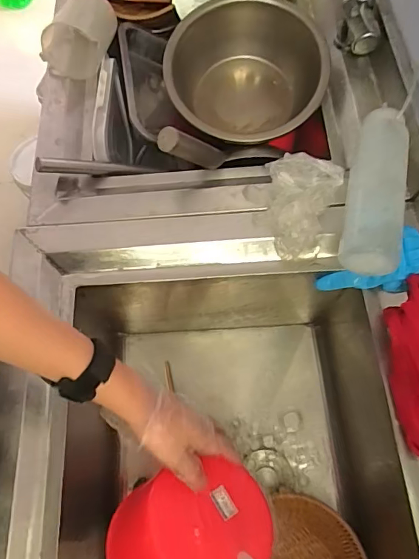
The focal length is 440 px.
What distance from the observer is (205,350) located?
78.8 cm

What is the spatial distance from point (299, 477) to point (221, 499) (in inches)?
11.02

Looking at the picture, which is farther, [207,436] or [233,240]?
[233,240]

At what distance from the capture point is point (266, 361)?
2.554 feet

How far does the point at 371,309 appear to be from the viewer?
0.588 m

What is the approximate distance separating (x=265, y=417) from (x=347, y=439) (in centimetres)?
13.4

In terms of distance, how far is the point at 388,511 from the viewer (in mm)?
678

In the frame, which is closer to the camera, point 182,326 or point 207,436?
point 207,436

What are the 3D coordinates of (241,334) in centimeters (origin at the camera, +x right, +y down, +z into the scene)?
(5.7, 9.8, 79.6)

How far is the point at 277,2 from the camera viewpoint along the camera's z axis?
0.673 metres

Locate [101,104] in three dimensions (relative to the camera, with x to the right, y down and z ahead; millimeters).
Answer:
(-169, -272, 660)

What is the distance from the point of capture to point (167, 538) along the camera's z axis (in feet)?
1.456

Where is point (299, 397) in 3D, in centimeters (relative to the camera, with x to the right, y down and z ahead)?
(15.2, 19.9, 75.5)

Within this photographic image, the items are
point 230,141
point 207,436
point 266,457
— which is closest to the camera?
point 207,436

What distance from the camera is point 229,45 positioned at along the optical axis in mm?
740

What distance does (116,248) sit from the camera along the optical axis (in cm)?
57.5

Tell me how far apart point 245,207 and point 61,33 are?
1.438 ft

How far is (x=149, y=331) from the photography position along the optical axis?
2.546 ft

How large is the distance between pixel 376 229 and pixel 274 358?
352 millimetres

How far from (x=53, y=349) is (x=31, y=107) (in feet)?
5.849

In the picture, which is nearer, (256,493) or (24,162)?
(256,493)

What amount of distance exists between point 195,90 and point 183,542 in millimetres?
681

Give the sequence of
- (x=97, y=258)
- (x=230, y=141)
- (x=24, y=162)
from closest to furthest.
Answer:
(x=97, y=258) → (x=230, y=141) → (x=24, y=162)
